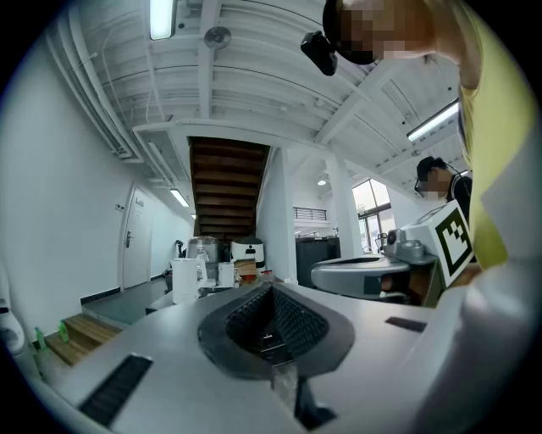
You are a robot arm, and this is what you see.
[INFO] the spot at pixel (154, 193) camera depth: 257.4 cm.
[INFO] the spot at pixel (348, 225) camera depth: 162.3 cm.
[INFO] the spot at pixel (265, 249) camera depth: 236.3 cm.
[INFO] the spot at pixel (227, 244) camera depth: 283.8 cm.
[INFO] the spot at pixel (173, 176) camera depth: 226.4 cm.
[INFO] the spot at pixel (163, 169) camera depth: 199.7 cm.
